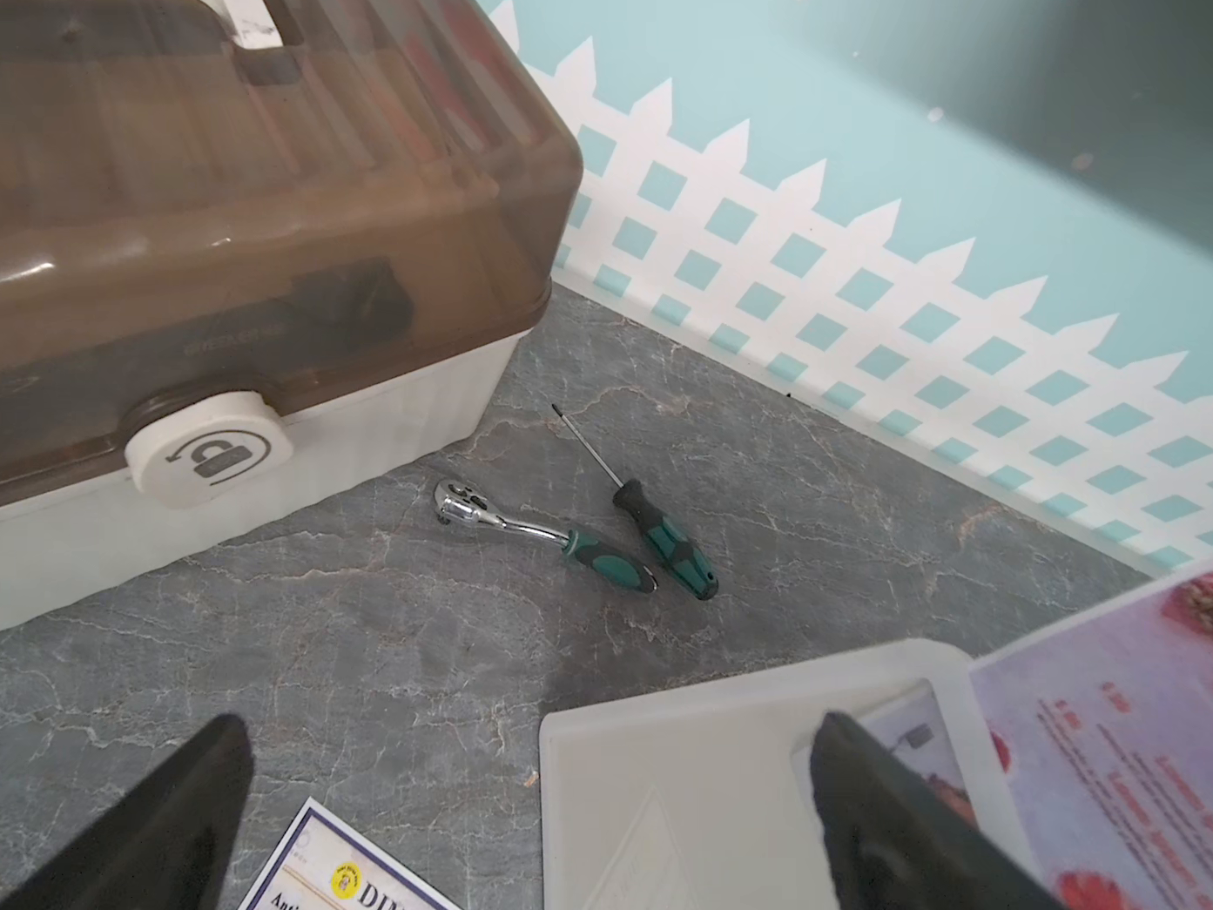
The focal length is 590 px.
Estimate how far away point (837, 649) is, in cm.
40.6
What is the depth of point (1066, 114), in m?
0.353
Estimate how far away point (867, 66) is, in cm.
36.3
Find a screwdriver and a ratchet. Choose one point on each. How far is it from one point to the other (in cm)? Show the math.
Screwdriver: pixel (639, 498), depth ≈ 39.8 cm
Ratchet: pixel (531, 529), depth ≈ 37.2 cm
Gap in the image plane ≈ 7.5 cm
Depth gap = 39.8 − 37.2 = 2.6 cm
Distance = √(gap in the image plane² + depth gap²) = √(7.5² + 2.6²) = 7.9 cm
